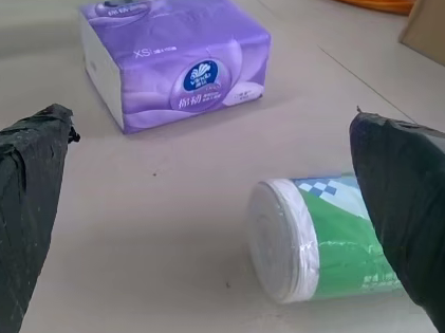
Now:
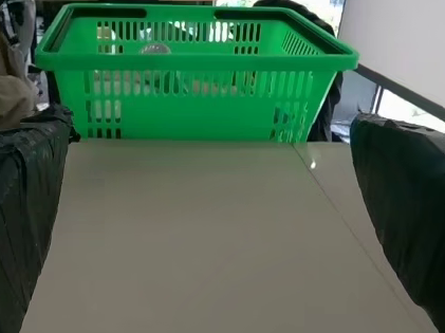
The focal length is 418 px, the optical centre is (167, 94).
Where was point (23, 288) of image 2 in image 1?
on the gripper
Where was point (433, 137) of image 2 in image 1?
on the gripper
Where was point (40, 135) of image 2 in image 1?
on the gripper
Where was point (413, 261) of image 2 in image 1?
on the gripper
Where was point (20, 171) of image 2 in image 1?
on the gripper
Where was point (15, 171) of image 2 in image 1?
on the gripper
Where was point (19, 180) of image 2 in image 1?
on the gripper
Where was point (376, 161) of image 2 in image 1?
on the gripper
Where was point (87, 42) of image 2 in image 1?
out of view
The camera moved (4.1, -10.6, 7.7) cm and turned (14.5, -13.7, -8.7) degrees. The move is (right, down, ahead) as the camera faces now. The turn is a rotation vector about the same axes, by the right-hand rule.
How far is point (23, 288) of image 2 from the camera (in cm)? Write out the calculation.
In image 1: it moves with the camera, so can't triangulate
Depth by eye ≈ 7.2 cm
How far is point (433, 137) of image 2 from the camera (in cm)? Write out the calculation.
In image 1: it moves with the camera, so can't triangulate
Depth by eye ≈ 7.4 cm
